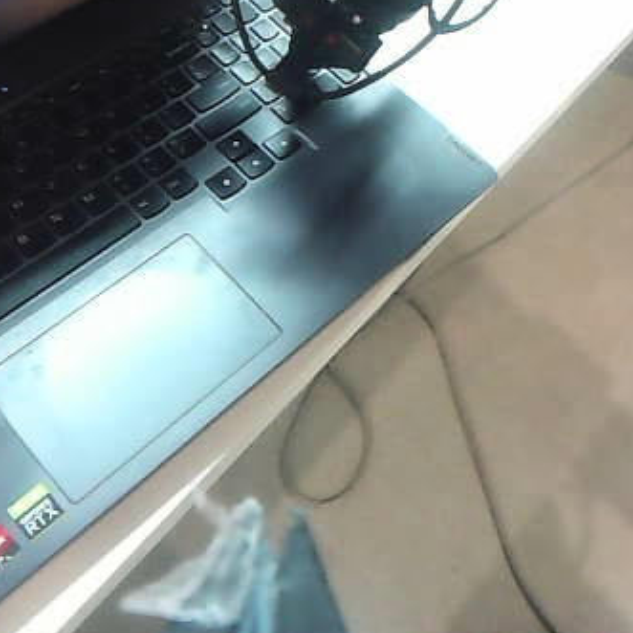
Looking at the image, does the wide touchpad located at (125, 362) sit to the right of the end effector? Nope.
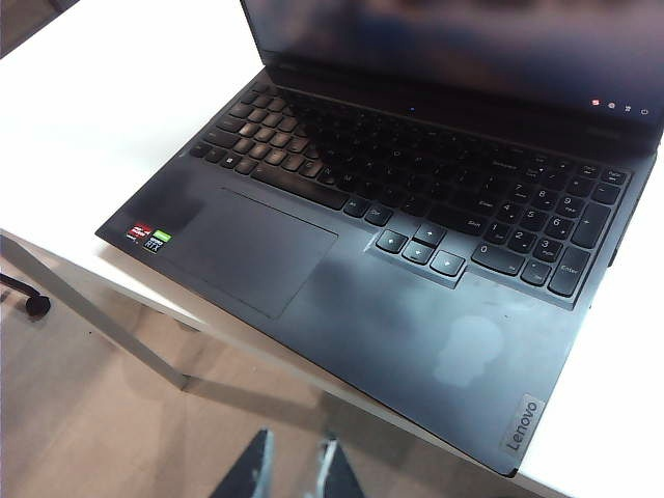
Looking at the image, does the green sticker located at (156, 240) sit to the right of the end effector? Nope.
